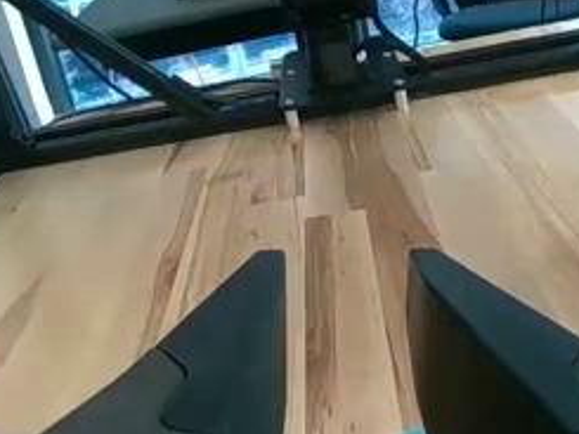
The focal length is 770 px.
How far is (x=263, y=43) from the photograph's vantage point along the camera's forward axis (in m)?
1.12

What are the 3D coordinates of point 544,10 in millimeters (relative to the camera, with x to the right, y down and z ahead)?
(995, -807, 2927)

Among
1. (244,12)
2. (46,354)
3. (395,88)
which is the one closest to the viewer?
(46,354)

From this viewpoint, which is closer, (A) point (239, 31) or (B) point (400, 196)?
(B) point (400, 196)

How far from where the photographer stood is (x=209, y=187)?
66.3 cm

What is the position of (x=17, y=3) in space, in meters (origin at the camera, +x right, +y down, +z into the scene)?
(-0.273, -0.215, 0.751)

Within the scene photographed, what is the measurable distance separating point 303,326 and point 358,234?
0.355 feet

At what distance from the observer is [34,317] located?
0.52 m

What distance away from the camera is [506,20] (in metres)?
2.90

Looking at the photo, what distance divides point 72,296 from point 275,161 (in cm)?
23.0

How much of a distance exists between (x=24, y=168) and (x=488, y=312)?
78.6cm

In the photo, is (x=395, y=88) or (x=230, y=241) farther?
(x=395, y=88)

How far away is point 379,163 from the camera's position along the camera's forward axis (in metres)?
0.63

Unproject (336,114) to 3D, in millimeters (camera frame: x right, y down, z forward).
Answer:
(48, -104, 766)

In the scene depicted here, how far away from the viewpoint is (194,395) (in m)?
0.07

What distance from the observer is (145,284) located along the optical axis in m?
0.53

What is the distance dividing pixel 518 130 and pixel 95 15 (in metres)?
0.86

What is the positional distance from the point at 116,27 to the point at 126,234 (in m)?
0.62

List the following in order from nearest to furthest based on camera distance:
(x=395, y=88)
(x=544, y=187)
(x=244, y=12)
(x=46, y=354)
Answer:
(x=46, y=354), (x=544, y=187), (x=395, y=88), (x=244, y=12)

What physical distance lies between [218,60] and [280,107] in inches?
15.48

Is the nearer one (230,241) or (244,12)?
(230,241)

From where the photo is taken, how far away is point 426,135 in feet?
2.21

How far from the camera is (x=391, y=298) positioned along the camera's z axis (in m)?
0.45
